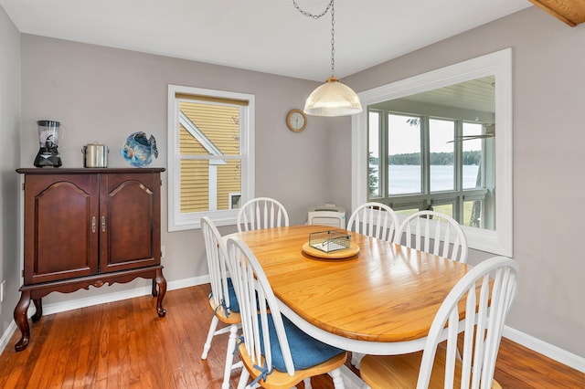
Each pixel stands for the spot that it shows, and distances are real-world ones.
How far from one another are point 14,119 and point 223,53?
1832 millimetres

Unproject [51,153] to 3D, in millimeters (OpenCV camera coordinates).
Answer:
(-1939, -328, 2514)

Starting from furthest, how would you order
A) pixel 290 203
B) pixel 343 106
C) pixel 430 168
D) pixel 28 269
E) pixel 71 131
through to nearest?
pixel 290 203 → pixel 430 168 → pixel 71 131 → pixel 28 269 → pixel 343 106

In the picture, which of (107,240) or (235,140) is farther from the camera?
(235,140)

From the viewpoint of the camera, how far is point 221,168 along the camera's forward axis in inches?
144

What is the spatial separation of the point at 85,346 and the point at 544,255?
3.35 meters

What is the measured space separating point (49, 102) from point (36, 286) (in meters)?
1.55

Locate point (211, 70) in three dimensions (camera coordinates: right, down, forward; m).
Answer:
(-0.88, -1.35, 3.41)

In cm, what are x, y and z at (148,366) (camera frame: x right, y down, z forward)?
(-94, 113, 204)

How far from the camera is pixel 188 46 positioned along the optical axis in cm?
292

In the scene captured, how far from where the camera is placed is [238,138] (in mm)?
3748

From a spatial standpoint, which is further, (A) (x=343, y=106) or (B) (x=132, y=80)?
(B) (x=132, y=80)

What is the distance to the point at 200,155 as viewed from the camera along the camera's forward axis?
11.5ft

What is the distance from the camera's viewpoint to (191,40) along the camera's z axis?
110 inches

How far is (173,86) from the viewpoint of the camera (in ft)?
10.5

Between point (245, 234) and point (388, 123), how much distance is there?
2.33m

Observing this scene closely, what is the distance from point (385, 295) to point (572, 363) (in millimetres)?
1735

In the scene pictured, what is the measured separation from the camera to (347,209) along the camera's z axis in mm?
3945

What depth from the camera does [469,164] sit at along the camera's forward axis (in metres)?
2.86

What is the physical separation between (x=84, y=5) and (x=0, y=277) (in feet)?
6.65

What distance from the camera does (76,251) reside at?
2432 mm

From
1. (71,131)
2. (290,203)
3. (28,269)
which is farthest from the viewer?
(290,203)

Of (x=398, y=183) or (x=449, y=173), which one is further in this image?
(x=398, y=183)
